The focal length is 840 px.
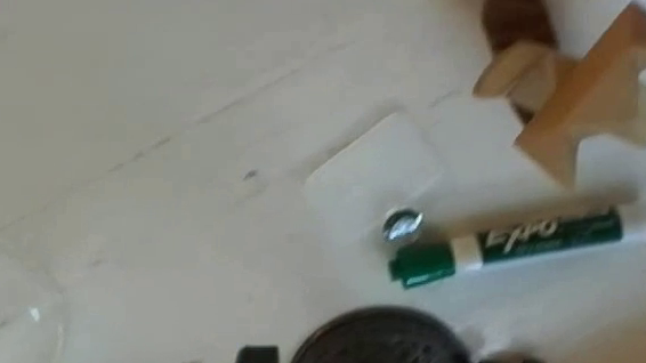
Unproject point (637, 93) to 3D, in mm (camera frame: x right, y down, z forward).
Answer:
(113, -32, 303)

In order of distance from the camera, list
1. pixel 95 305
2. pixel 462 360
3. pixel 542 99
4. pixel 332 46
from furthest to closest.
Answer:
pixel 462 360 → pixel 95 305 → pixel 332 46 → pixel 542 99

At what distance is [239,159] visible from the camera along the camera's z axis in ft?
1.153

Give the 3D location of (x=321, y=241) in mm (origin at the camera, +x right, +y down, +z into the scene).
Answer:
(-1, 27, 372)

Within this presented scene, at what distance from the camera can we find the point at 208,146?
34.8 cm

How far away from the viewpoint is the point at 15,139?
33.6 cm

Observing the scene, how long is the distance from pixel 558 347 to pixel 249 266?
0.163 meters

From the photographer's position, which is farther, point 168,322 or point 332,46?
point 168,322

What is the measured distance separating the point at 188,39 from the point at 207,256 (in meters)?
0.095

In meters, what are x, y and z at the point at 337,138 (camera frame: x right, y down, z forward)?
(0.006, -0.017, 0.353)

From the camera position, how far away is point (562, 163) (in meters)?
0.312

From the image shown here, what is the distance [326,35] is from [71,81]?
0.328 ft

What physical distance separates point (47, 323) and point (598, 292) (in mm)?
258

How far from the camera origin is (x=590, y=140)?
367 millimetres

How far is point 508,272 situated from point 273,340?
0.379 ft

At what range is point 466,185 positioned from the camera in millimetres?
369

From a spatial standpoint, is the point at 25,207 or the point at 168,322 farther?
the point at 168,322

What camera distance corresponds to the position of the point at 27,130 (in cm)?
33.6

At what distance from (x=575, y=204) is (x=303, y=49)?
14.4cm

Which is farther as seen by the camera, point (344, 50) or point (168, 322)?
point (168, 322)

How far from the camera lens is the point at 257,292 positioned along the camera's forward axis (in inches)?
14.89

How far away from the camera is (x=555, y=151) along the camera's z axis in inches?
12.14

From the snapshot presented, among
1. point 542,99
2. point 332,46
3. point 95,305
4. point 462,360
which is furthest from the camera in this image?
point 462,360
